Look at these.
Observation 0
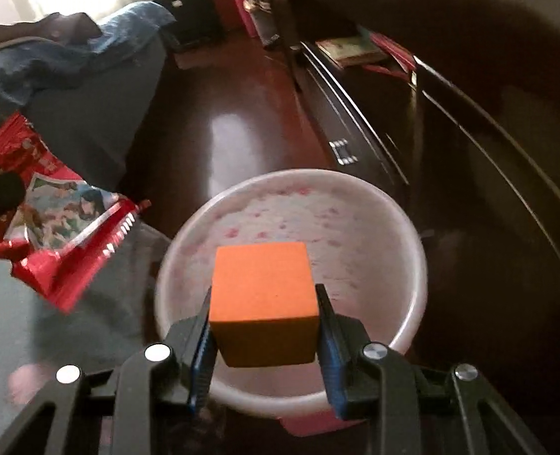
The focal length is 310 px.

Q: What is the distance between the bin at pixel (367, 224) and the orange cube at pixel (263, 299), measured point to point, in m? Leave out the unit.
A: 0.215
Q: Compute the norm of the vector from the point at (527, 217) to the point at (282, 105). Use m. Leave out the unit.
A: 1.279
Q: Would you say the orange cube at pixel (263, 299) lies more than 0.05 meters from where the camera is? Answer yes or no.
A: yes
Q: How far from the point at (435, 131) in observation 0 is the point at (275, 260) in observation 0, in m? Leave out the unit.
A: 0.193
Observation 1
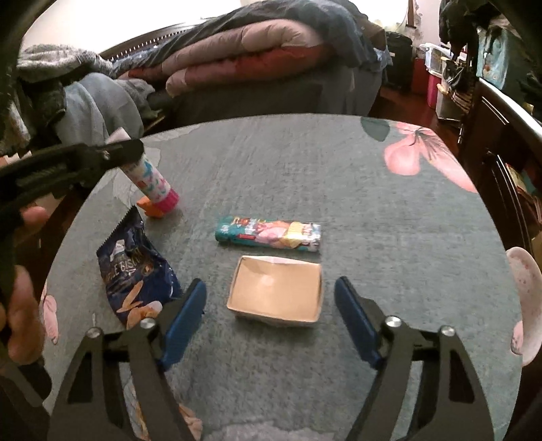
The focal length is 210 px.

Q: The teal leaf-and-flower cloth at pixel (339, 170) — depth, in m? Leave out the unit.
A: 0.195
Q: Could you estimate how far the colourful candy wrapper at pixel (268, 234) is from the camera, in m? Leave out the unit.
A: 0.146
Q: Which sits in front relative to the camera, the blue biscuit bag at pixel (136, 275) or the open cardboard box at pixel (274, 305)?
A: open cardboard box
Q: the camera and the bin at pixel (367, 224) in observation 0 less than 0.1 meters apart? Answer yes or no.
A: no
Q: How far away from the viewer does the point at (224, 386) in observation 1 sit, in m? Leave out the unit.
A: 0.096
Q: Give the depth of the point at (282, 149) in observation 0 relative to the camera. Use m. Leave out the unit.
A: 1.096
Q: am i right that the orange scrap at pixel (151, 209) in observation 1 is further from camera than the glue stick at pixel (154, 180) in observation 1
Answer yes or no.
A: yes
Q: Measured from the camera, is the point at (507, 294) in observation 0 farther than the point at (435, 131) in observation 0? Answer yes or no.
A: no
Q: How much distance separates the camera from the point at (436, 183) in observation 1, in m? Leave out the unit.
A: 0.170
